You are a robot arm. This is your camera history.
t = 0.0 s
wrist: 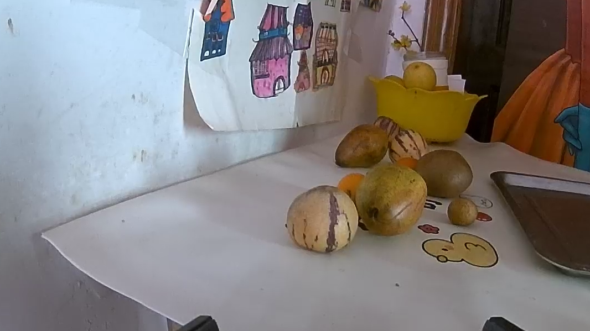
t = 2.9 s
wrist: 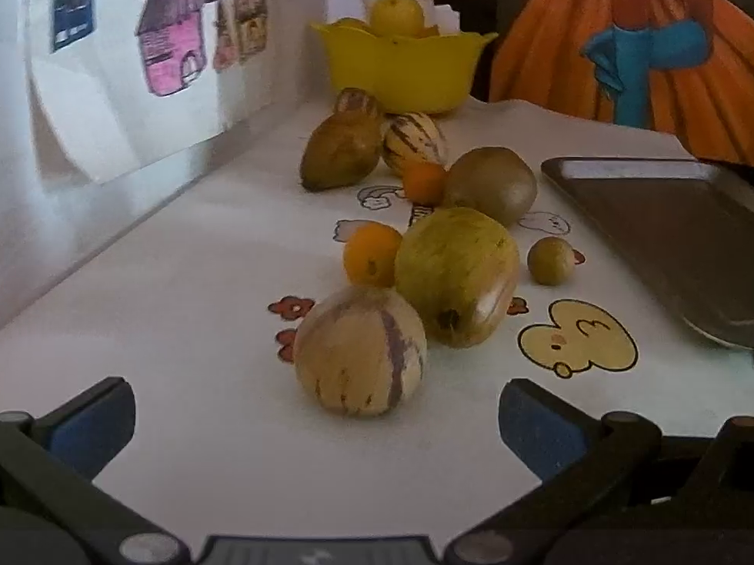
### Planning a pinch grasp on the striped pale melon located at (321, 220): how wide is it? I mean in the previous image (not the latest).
roughly 0.048 m

